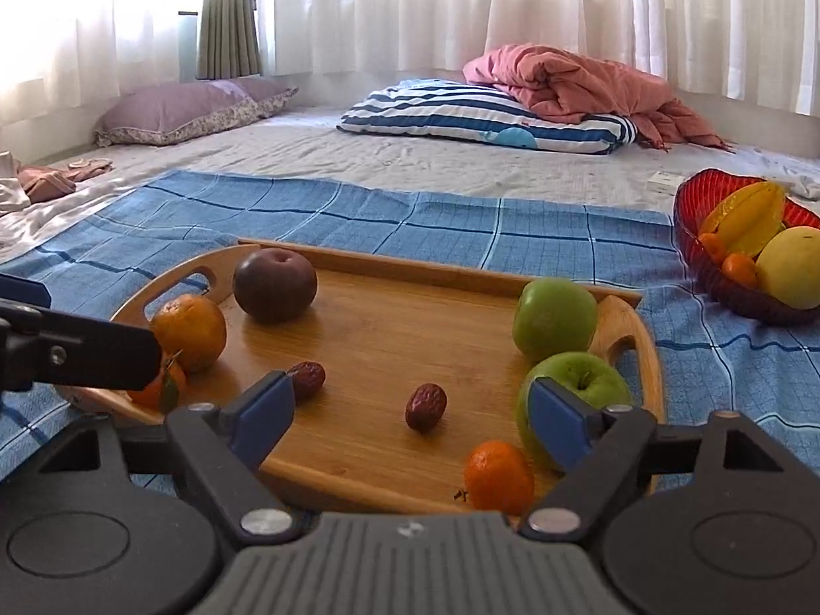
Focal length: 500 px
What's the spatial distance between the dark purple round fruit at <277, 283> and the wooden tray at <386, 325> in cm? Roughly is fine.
9 cm

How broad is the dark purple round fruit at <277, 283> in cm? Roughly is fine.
7 cm

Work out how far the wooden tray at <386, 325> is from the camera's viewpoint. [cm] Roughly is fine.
37 cm

